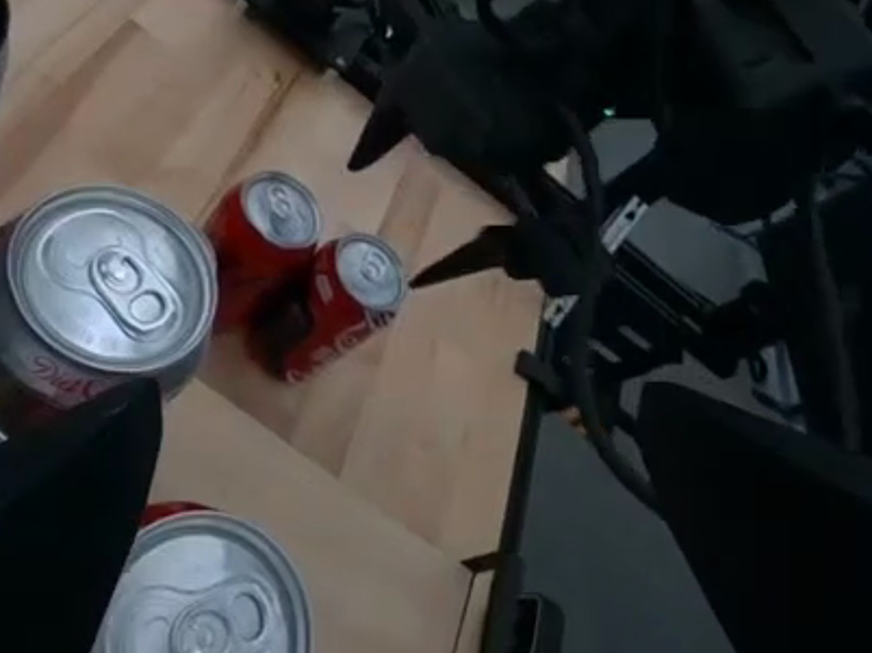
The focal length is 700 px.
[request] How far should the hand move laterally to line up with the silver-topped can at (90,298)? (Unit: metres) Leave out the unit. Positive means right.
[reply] -0.073
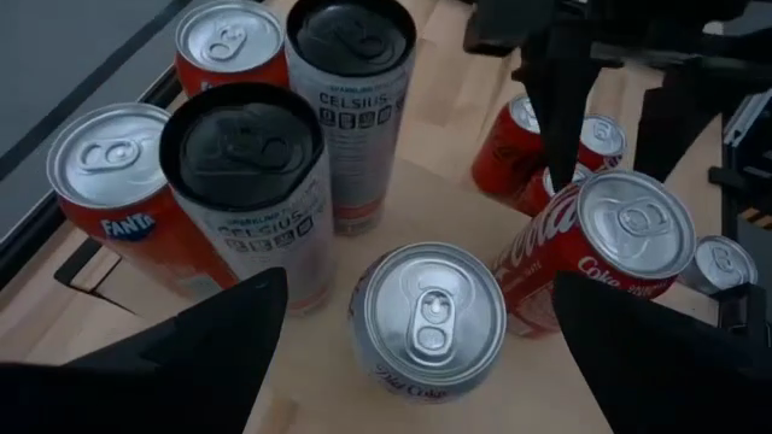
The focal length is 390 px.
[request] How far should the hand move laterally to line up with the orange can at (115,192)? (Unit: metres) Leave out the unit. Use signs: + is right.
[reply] -0.121
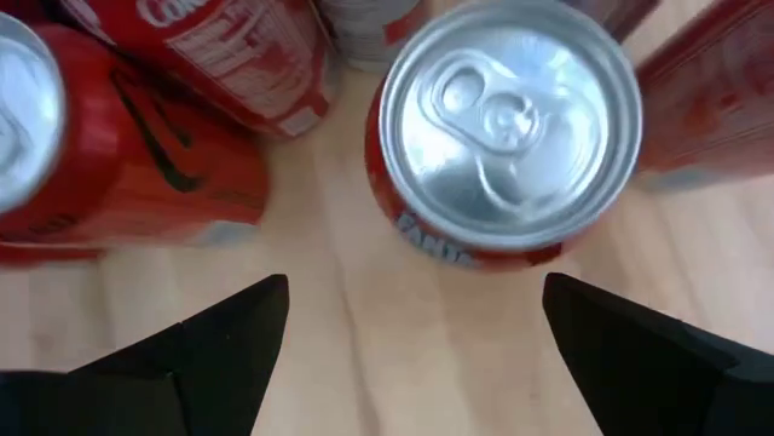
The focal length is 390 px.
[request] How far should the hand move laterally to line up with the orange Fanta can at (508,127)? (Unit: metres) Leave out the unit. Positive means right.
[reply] +0.017
